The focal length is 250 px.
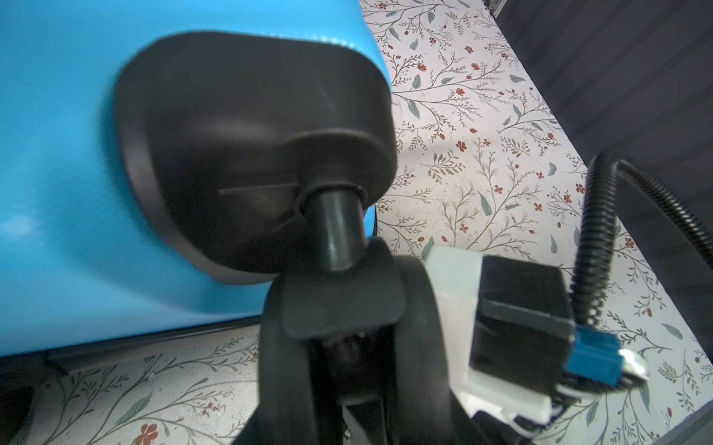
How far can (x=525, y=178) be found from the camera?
0.37 m

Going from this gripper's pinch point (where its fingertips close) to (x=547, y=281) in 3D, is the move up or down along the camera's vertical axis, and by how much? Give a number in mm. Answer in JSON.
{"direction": "up", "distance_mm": 33}

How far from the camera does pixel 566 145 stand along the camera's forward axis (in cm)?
41.3

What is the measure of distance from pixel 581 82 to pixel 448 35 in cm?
25.0

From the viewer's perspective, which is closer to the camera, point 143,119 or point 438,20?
point 143,119

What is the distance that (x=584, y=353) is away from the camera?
0.08m

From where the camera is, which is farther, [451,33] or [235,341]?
[451,33]

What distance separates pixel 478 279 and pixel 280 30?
89mm

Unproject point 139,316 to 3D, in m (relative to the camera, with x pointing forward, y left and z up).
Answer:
(0.095, 0.083, -0.033)

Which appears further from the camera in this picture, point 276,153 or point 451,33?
point 451,33

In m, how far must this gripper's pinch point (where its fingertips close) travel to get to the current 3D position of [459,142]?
0.36

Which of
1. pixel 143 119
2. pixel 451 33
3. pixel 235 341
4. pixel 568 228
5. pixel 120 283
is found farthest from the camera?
pixel 451 33

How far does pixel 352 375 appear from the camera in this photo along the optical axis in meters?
0.07

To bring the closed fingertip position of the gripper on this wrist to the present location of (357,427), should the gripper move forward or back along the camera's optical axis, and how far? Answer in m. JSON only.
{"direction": "back", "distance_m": 0.025}

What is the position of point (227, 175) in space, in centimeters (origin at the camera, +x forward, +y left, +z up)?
(6.4, 3.3, 1.1)

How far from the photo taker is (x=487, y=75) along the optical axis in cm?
43.9

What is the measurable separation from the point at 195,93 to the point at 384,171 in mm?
50

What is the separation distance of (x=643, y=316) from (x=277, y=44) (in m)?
0.50

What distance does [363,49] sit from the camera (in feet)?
0.23

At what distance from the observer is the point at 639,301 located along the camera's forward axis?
33.1 cm

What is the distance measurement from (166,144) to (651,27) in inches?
23.84

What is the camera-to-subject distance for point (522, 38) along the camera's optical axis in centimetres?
53.2

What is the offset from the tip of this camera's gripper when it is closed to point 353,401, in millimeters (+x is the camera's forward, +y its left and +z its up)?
(-27, 0, 6)

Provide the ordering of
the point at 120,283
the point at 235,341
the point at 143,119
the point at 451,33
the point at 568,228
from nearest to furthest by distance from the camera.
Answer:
the point at 143,119
the point at 120,283
the point at 235,341
the point at 568,228
the point at 451,33

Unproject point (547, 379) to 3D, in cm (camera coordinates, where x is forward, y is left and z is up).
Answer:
(7.5, -5.7, -4.4)

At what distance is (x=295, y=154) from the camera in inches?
2.48

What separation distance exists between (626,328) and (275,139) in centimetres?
46.5
